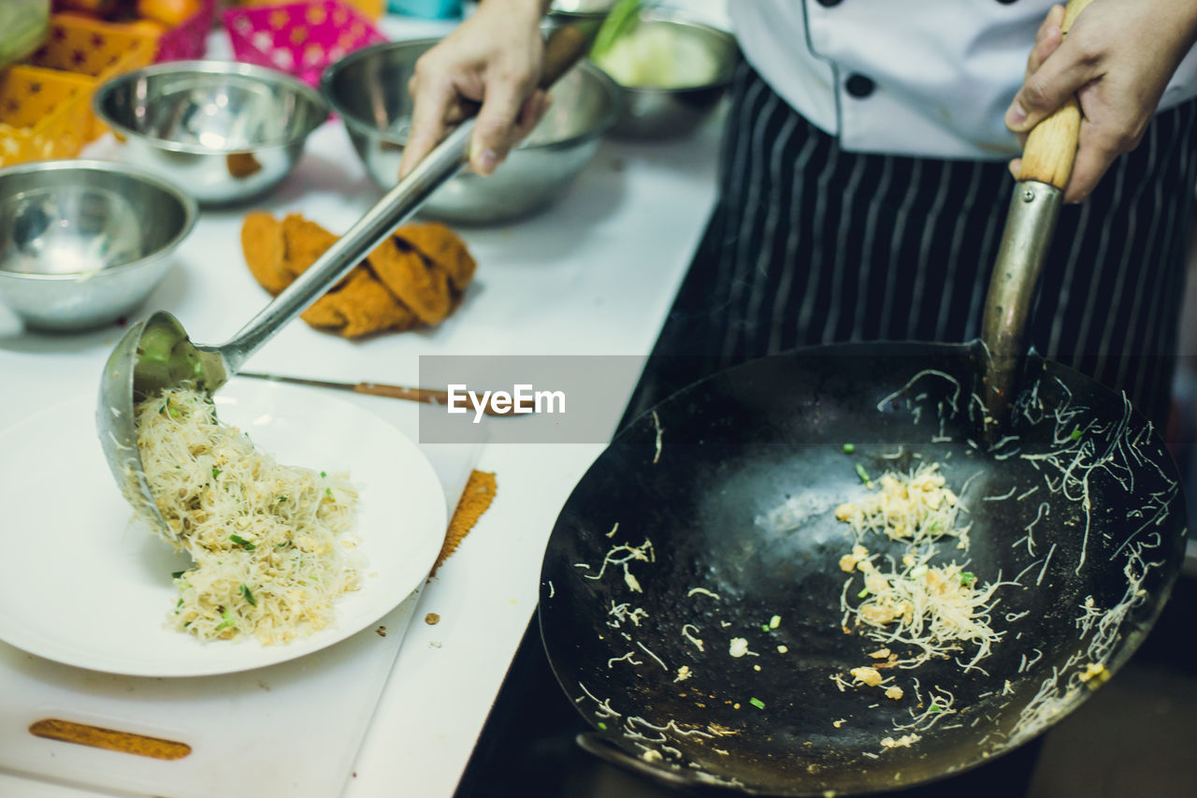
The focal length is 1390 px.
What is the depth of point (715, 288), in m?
1.181
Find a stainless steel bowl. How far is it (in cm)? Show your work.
Location: (469, 193)
Edges: (328, 102), (591, 157)
Size in pixels = sqrt((591 - 328)**2 + (157 - 102)**2) = 269 px
Real size ~ 22.3 cm
Depth = focal length * real size / size in pixels = 1390 * 22.3 / 269 = 115.2 cm
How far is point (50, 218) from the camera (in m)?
1.036
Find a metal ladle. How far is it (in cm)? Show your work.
Location: (214, 367)
Edges: (103, 442), (588, 39)
Size in pixels = sqrt((588 - 103)**2 + (442 - 39)**2) = 631 px
Real size ~ 38.4 cm
Depth = focal length * real size / size in pixels = 1390 * 38.4 / 631 = 84.6 cm
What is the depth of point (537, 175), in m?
1.110
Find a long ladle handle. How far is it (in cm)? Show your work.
Location: (385, 216)
Edges: (227, 363), (580, 33)
Size in pixels = sqrt((580 - 227)**2 + (363 - 33)**2) = 483 px
Real size ~ 31.1 cm
Depth = focal length * real size / size in pixels = 1390 * 31.1 / 483 = 89.5 cm
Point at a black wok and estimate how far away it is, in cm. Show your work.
Location: (794, 550)
Edges: (545, 627), (1182, 498)
Size in pixels = sqrt((1182 - 545)**2 + (627 - 498)**2) = 650 px
Real size ~ 38.7 cm
Depth = focal length * real size / size in pixels = 1390 * 38.7 / 650 = 82.8 cm
